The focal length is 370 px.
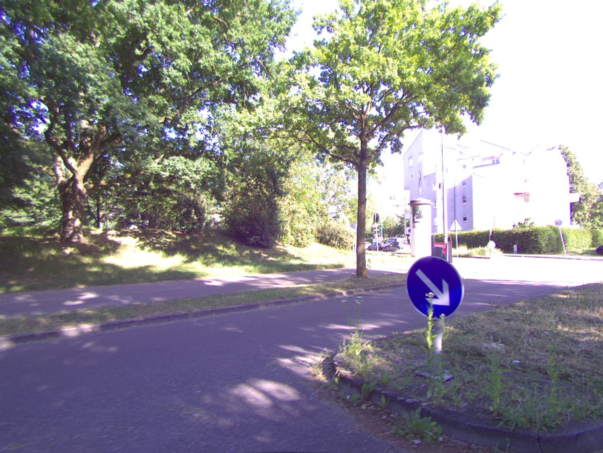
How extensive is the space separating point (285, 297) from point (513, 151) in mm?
56758

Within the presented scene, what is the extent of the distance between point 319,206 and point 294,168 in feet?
26.5

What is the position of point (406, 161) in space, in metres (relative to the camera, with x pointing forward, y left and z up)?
(69.69, -19.31, 11.58)

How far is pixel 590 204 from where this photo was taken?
259ft

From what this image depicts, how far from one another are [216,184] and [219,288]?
5.97 metres

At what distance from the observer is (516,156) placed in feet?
190

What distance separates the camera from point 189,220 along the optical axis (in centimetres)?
2264

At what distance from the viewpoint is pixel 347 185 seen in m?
38.3

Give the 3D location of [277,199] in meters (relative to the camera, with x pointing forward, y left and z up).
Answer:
(23.49, 1.55, 1.64)

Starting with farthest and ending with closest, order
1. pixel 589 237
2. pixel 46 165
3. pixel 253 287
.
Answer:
pixel 589 237, pixel 253 287, pixel 46 165

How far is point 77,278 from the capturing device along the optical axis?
12658mm

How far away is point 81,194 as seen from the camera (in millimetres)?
18737

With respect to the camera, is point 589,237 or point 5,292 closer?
point 5,292

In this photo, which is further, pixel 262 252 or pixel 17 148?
pixel 262 252

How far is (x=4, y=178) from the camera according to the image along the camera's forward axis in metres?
9.86

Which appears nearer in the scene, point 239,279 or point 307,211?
point 239,279

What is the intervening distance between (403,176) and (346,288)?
62.5 metres

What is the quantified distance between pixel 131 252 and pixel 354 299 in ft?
42.3

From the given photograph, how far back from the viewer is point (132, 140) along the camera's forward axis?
464 inches

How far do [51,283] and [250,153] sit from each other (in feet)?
34.1

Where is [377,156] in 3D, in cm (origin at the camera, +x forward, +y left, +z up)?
(1666, -334, 300)

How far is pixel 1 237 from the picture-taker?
17952mm

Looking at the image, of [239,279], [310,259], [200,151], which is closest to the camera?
[239,279]
